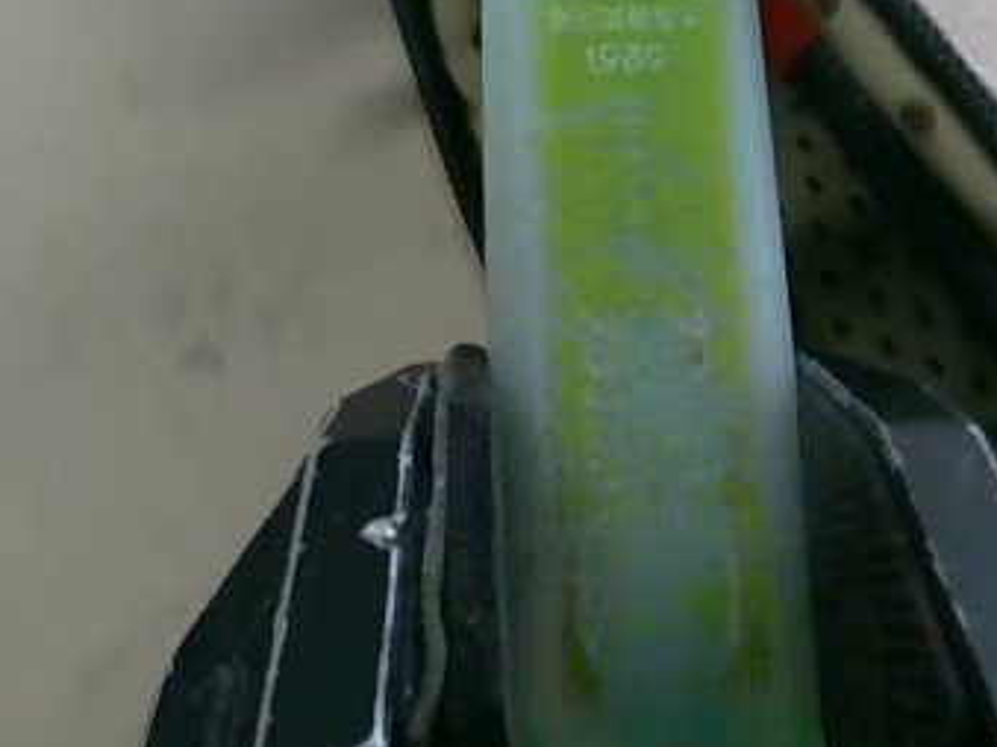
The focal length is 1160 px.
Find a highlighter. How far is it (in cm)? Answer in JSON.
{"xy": [639, 445], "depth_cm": 8.8}
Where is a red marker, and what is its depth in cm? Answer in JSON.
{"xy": [780, 19], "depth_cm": 11.7}
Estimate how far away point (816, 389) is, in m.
0.088
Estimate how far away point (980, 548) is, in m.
0.066
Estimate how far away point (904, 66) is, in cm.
11.0
